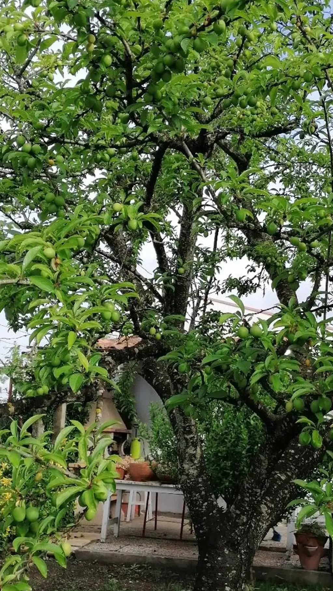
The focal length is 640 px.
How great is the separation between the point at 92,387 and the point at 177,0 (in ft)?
6.24

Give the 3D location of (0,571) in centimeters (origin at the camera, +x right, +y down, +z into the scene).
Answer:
(-48, 81, 186)

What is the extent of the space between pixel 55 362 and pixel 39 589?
18.9 ft

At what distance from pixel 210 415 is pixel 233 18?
4.97 metres

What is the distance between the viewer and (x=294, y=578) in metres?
7.51

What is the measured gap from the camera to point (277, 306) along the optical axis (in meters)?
2.78

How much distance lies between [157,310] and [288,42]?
193cm

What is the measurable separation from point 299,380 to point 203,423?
5.15 metres

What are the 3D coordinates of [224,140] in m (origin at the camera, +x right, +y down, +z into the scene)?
(0.40, -1.07, 4.45)

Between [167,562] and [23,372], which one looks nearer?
[23,372]

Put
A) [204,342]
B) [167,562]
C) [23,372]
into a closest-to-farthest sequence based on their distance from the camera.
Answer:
1. [204,342]
2. [23,372]
3. [167,562]

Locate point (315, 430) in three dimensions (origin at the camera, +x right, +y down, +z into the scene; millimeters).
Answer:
(524, 475, 2221)

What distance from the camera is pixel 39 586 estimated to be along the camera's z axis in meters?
6.98

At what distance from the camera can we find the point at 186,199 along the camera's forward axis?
14.6 ft

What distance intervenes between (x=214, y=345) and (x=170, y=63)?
1.30m

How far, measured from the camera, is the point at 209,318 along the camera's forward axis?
4.14m

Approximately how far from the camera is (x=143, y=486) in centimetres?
887

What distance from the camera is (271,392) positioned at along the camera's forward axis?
2663 millimetres

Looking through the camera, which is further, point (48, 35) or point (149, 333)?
point (149, 333)

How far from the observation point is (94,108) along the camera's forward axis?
2.36 meters

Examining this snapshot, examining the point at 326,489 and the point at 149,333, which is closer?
the point at 326,489

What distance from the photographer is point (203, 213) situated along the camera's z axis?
3878mm

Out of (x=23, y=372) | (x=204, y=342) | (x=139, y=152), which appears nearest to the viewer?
(x=204, y=342)
